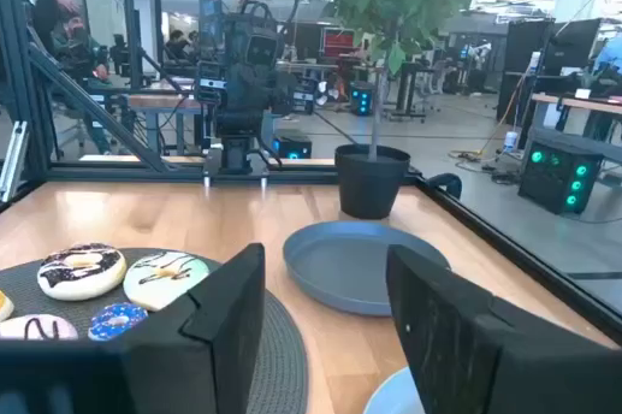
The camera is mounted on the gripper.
If the robot kept only the right half of the image, would the white donut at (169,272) still be visible? Answer: no
Drag the white donut horizontally toward the nearest side edge of the frame. Which of its sides is at the back, left or right? Answer: right
